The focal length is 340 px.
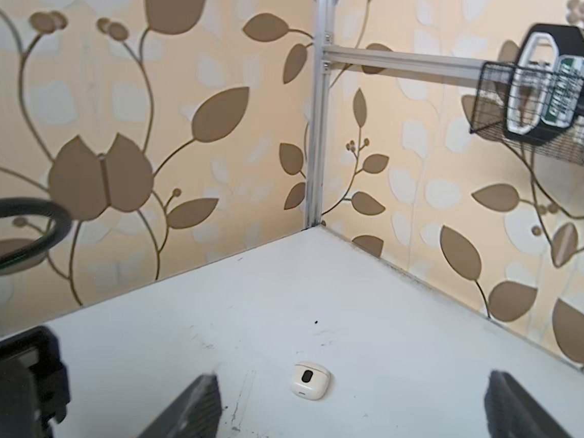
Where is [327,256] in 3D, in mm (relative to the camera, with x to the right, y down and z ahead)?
(89, 80, 796)

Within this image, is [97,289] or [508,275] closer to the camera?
[508,275]

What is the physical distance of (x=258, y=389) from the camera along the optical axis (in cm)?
49.0

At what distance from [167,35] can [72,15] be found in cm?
13.2

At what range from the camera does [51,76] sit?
571mm

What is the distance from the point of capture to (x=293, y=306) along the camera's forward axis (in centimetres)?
64.3

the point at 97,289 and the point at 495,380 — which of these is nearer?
the point at 495,380

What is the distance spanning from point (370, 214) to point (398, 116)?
235 mm

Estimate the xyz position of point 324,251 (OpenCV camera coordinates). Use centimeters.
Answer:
(8.5, 7.1, 81.5)

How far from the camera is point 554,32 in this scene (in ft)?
1.09

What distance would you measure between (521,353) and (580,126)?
1.211 ft

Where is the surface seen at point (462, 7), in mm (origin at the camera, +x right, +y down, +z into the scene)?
(304, -354, 551)

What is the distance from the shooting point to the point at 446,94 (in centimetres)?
60.5

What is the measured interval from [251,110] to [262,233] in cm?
29.8

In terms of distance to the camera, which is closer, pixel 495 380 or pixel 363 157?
pixel 495 380

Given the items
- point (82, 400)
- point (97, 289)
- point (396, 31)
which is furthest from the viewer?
point (97, 289)

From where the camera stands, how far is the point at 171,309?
0.64 meters

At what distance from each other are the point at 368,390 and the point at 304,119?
2.018 feet

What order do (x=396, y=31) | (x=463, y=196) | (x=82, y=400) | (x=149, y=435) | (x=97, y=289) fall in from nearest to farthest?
(x=149, y=435)
(x=82, y=400)
(x=463, y=196)
(x=396, y=31)
(x=97, y=289)

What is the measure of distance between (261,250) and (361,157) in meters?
0.31

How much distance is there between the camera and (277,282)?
706 mm

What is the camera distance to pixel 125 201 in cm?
69.5

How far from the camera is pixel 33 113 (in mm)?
577
